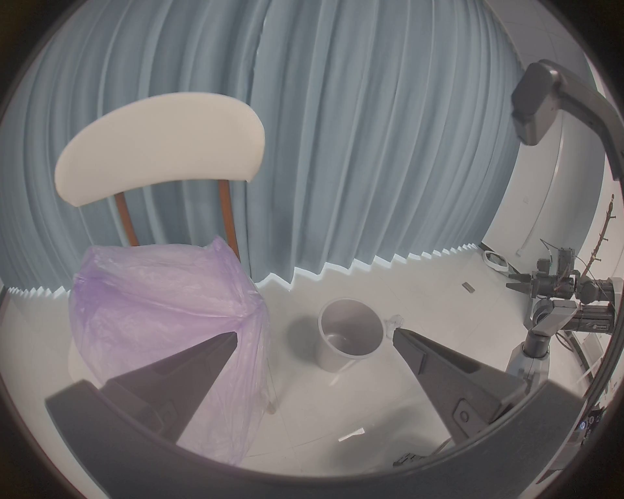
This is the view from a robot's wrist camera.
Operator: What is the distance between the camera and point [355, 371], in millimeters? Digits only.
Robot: 577
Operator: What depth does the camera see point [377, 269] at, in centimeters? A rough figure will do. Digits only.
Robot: 116
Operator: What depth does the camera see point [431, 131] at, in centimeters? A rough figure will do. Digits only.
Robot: 71
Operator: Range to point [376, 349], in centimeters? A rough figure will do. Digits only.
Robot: 44
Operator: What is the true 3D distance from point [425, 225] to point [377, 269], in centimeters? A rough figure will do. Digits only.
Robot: 56
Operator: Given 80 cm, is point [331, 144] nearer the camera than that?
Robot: yes
